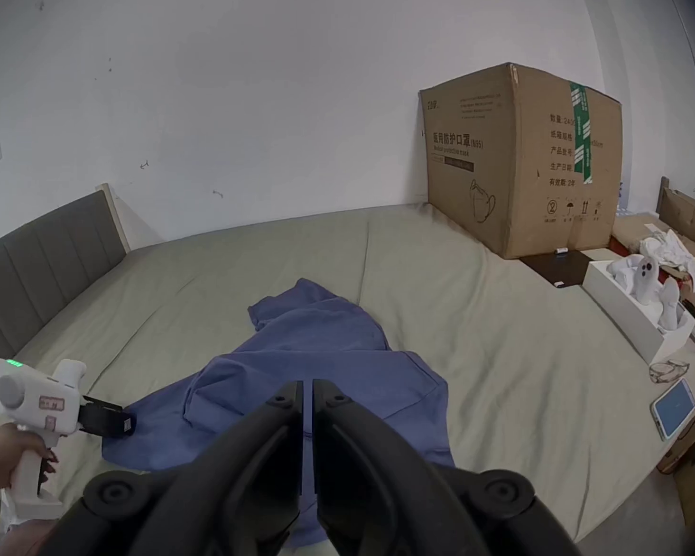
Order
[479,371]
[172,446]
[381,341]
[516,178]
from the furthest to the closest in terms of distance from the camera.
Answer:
[516,178]
[381,341]
[479,371]
[172,446]

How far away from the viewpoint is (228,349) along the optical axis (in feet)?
1.44

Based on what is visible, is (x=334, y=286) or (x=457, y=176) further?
(x=457, y=176)

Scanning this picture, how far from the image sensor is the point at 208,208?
3.529ft

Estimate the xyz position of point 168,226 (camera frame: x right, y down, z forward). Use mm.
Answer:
(-850, -250, 1081)

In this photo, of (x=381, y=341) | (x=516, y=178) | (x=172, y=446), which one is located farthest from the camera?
(x=516, y=178)

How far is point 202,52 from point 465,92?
101.3 cm

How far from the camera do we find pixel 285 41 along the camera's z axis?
776mm

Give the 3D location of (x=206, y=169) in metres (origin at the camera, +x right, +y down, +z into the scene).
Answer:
(-0.596, -0.474, 0.991)

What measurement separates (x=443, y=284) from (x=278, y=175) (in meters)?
0.82

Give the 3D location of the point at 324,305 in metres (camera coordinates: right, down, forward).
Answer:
(-0.043, 0.052, 0.506)

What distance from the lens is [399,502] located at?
4.6cm

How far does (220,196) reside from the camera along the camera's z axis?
1059mm

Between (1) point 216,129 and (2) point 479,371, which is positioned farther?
(1) point 216,129

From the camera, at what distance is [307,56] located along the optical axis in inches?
32.46

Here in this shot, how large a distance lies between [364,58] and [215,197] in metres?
0.88

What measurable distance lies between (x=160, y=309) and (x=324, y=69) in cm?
104.1

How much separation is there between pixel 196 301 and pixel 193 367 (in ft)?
0.78

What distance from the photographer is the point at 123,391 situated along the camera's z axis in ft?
1.10

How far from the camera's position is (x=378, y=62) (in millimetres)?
867

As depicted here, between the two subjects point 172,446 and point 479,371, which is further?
point 479,371

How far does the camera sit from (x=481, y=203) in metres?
0.74

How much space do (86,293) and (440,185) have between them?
1462 mm
